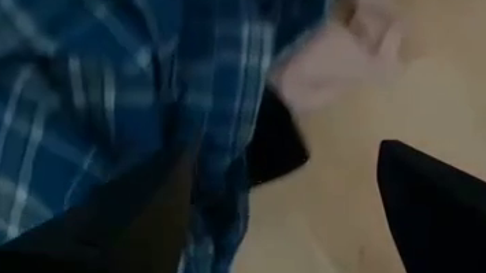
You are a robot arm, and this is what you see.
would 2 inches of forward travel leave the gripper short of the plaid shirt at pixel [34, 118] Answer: yep
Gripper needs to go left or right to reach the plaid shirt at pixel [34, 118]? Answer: left
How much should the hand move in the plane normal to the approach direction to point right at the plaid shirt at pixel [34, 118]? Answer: left: 4.1 inches; down: 1.2 inches
